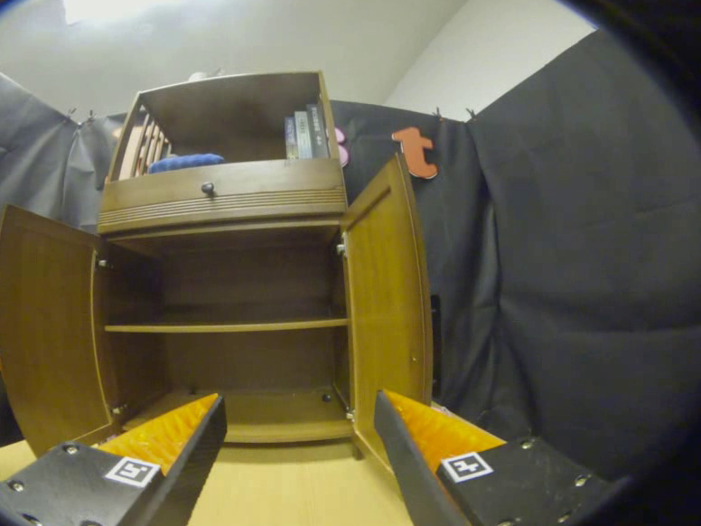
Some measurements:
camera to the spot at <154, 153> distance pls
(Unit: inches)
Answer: About 29.3 inches.
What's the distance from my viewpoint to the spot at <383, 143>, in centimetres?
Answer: About 113.5 centimetres.
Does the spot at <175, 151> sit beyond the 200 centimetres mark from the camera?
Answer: No.
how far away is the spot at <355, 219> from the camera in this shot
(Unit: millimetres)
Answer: About 500 millimetres.
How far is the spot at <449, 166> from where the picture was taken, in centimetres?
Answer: About 119.3 centimetres.
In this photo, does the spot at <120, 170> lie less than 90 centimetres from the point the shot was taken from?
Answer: Yes.
